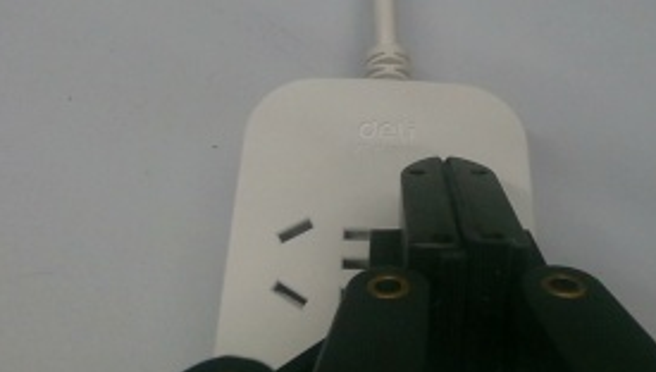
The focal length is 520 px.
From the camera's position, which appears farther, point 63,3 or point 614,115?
point 63,3

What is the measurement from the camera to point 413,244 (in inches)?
2.96

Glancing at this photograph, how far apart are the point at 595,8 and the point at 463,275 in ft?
0.481

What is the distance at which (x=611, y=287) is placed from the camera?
0.139 metres

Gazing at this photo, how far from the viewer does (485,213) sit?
0.080 m

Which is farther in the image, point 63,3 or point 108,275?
point 63,3

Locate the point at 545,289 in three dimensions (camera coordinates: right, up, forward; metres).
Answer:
(0.029, -0.014, 0.068)

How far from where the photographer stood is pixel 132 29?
0.176m

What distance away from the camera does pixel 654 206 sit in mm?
146

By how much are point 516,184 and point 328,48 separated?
0.092 meters

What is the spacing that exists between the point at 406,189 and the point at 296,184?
1.43 inches

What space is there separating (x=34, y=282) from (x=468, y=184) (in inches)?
4.72

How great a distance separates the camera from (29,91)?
0.169m

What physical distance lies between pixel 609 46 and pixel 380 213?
12.5 centimetres

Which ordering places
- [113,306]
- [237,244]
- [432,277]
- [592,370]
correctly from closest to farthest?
1. [592,370]
2. [432,277]
3. [237,244]
4. [113,306]

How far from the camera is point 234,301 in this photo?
112 millimetres

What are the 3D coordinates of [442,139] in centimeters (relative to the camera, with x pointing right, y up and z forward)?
(2.4, 1.0, 10.5)

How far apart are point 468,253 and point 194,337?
0.298 feet

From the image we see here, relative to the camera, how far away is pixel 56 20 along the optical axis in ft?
0.585

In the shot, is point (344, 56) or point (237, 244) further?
point (344, 56)

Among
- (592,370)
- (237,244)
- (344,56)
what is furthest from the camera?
(344,56)

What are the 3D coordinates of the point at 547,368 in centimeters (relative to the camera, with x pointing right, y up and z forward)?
(2.6, -2.2, 6.1)

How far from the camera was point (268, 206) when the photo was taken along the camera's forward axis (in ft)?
0.388
